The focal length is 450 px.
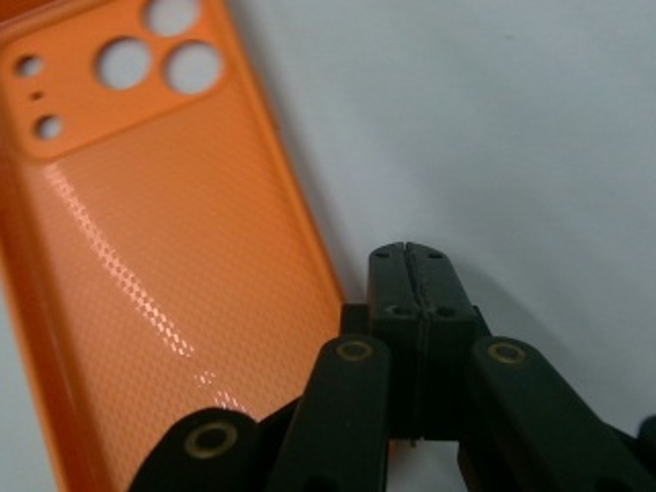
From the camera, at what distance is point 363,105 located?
12.2 centimetres

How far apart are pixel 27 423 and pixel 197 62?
0.349 feet

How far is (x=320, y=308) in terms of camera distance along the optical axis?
0.097 m

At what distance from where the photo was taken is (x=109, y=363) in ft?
0.334

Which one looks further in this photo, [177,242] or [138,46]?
[138,46]

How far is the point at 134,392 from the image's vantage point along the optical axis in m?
0.100

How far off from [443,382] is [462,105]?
0.077 metres

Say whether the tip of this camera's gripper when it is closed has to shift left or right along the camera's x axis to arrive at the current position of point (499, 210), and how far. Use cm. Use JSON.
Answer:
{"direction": "right", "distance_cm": 2.7}

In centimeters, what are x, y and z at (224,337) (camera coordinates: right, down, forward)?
(-2.2, 2.0, 9.9)

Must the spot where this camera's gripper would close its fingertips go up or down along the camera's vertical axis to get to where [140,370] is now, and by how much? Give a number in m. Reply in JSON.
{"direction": "down", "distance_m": 0.019}

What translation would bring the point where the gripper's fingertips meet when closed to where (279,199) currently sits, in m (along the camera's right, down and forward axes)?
(-0.029, -0.020, 0.004)

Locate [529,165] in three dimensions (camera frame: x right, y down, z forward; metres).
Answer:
(0.053, -0.021, 0.112)

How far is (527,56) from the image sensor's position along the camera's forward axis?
0.385 feet

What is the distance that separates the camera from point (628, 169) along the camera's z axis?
10.9 centimetres

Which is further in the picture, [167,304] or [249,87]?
[249,87]

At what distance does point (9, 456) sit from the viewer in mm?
120

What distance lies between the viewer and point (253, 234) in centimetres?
10.2

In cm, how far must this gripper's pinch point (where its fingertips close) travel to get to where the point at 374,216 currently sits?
1.8

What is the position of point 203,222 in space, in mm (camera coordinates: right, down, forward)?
(-28, -5, 104)

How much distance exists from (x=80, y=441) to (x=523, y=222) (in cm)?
11.5

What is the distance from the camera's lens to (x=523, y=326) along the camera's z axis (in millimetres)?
106

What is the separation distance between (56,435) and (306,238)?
0.067 meters

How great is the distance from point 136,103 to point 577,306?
132 mm

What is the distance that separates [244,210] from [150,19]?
75 millimetres

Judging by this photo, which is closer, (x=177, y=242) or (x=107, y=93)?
(x=177, y=242)
